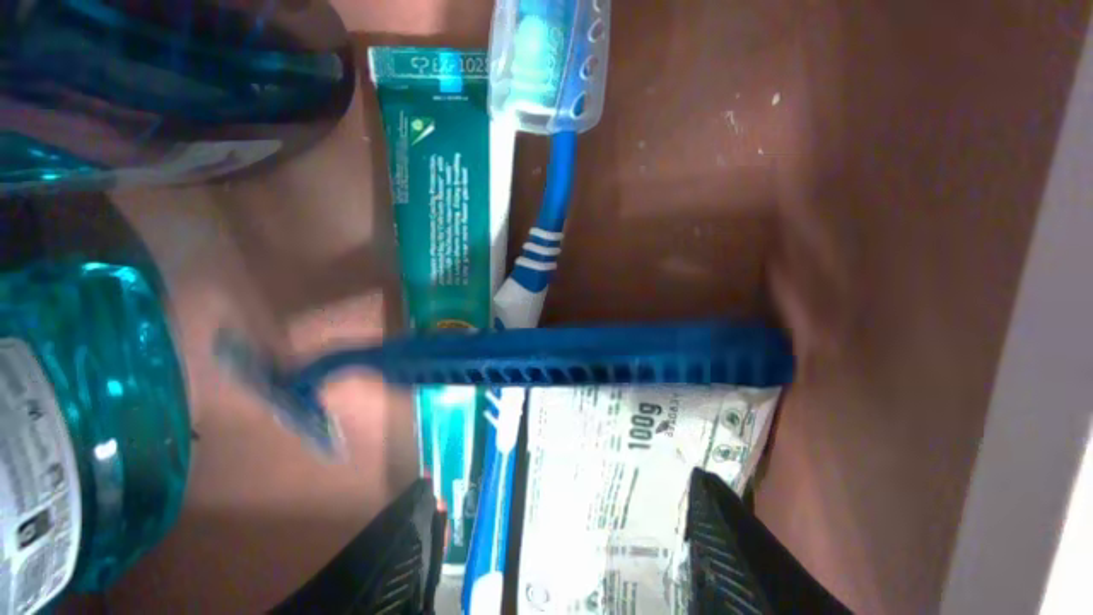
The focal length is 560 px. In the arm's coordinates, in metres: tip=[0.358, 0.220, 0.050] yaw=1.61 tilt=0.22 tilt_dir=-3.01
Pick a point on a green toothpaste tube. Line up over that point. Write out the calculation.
Green toothpaste tube: pixel (450, 147)
Spot straight below the gripper: (544, 435)
Gap right in the image ≈ -0.024 m
Gap up in the image ≈ 0.062 m
Image right, in the arm's axes = (cos(yaw), sin(yaw)) = (cos(1.61), sin(1.61)) = (-0.039, 0.999)
Image up, in the arm's axes = (-sin(yaw), cos(yaw)) = (-0.999, -0.039)
Move = gap right · image right + gap up · image up = -0.024 · (-0.039, 0.999) + 0.062 · (-0.999, -0.039) = (-0.061, -0.026) m
New position = tip + move = (0.358, 0.220) + (-0.061, -0.026) = (0.297, 0.194) m
Distance to move = √((-0.061)² + (-0.026)²) = 0.066 m
Lined up to begin with (within 0.02 m)? 0.066 ≥ 0.02, so no
